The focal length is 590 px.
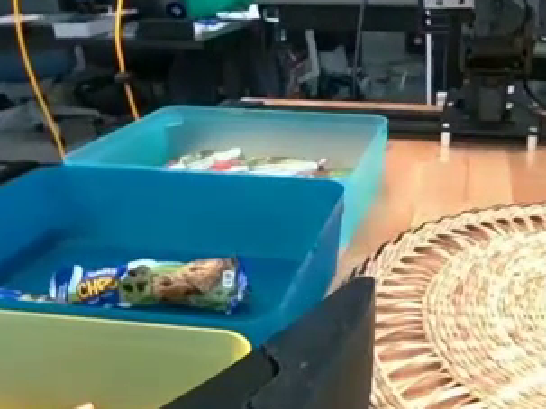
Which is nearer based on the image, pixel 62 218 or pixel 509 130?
pixel 62 218

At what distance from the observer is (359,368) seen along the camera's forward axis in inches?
3.36

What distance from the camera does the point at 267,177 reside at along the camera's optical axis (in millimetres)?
459

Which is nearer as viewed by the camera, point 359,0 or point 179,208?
point 179,208

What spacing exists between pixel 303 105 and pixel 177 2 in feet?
5.58

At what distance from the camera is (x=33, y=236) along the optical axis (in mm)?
508

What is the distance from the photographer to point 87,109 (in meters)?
3.80

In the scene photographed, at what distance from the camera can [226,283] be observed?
0.41m

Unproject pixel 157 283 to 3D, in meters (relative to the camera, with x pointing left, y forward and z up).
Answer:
(0.074, 0.414, -0.053)

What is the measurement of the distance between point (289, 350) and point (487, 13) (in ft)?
1.67

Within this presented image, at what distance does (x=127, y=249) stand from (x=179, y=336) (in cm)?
24.3

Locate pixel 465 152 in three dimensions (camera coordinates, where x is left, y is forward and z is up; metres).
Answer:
(-0.232, 0.675, 0.063)

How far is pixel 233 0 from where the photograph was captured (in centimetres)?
263.8

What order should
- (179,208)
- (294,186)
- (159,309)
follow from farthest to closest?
(179,208)
(294,186)
(159,309)

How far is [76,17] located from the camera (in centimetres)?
224.2

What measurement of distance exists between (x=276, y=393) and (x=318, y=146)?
1.903 ft

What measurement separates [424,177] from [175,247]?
0.885 ft

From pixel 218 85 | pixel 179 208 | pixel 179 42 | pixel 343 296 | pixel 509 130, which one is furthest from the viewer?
pixel 218 85

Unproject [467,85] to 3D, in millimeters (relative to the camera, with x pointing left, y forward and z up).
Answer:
(-244, 700, 150)

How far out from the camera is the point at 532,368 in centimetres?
32.0

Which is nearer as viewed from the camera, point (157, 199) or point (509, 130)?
point (157, 199)

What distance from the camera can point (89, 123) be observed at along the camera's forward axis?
393.1cm

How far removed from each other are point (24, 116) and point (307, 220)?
12.595 ft
